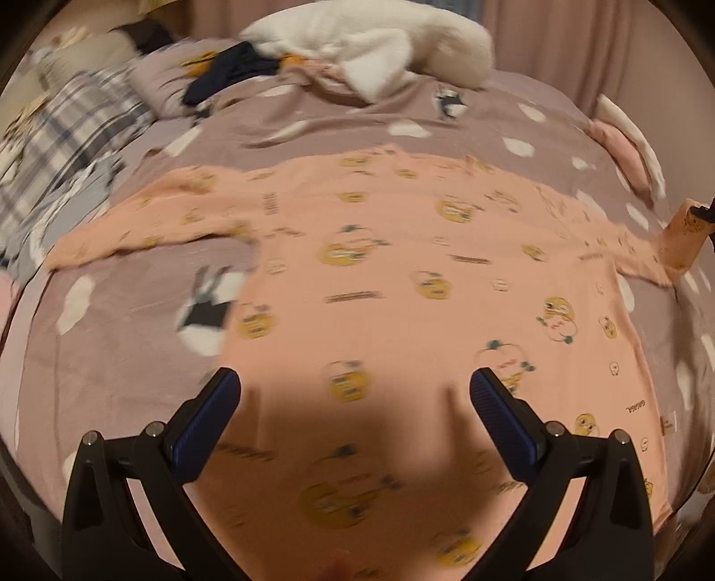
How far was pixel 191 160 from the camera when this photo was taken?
0.295m

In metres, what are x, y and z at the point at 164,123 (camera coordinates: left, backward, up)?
(0.485, -0.460, 0.423)

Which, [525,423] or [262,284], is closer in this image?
[525,423]

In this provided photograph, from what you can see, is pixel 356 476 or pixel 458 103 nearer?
pixel 356 476

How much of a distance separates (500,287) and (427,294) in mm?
61

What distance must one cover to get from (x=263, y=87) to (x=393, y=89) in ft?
0.798

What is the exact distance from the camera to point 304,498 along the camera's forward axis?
0.103m

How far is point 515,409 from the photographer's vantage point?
0.076 metres

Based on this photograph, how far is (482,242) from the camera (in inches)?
8.23

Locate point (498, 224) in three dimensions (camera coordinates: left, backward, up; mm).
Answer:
(-131, -227, 64)

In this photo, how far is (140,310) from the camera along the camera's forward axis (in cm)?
16.4

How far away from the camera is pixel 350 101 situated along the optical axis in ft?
1.391

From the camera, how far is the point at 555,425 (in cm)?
6.3

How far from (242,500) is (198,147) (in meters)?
0.413

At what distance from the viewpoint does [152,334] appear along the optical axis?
0.153m

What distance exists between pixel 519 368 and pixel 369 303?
4.12 inches

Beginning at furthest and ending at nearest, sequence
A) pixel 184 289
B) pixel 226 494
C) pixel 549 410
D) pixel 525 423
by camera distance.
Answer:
pixel 184 289 > pixel 549 410 > pixel 226 494 > pixel 525 423
